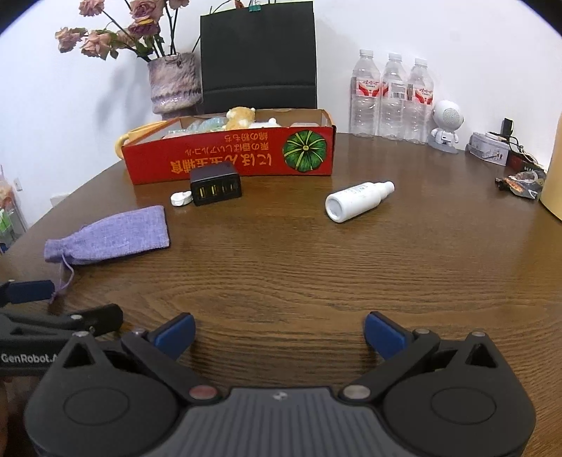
Question: is the small white bottle at pixel (346, 204) thinner than 5.9 centimeters across
Return a boolean.
Answer: true

Question: From this vantage point, how far off is the purple cloth pouch, in centimetres? Digits only.
Answer: 23.3

Question: Which object has the greater depth, the small white bottle at pixel (346, 204) or the red cardboard box?
Answer: red cardboard box

